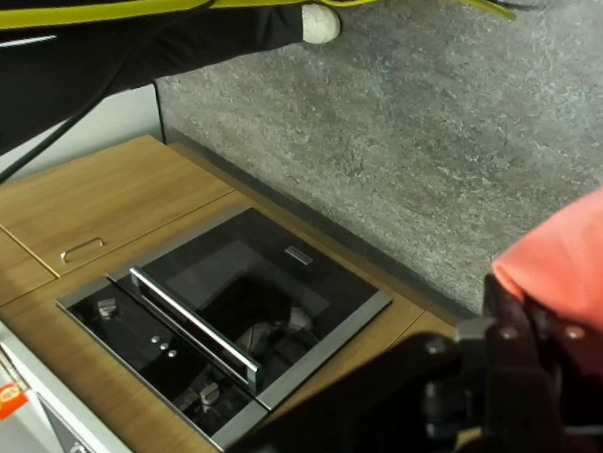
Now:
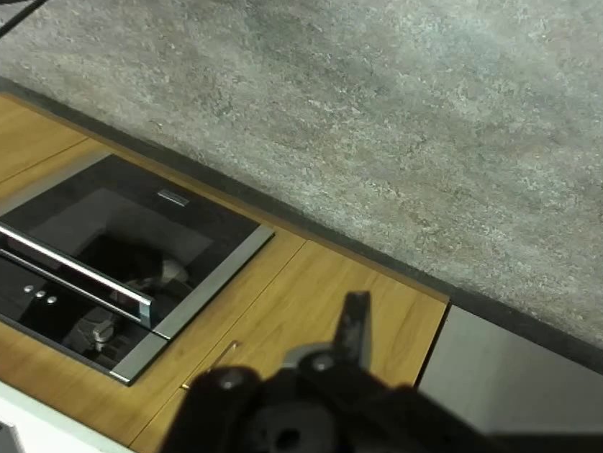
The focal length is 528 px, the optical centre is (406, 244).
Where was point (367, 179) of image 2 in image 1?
[494, 253]
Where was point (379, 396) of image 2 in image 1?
on the gripper
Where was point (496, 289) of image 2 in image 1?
out of view
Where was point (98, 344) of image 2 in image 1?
[204, 406]
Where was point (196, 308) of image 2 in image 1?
[301, 378]
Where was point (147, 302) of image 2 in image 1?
[255, 368]
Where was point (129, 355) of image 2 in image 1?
[229, 423]
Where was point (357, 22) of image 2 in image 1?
[494, 89]
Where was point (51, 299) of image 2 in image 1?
[172, 353]
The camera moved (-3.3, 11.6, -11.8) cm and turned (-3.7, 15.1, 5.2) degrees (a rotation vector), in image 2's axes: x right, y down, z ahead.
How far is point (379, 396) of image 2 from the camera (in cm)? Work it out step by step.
Match in image 1: it moves with the camera, so can't triangulate
Depth ≈ 9.7 cm
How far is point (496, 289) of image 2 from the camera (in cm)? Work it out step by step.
Match in image 1: out of view, so can't triangulate
Depth ≈ 170.4 cm
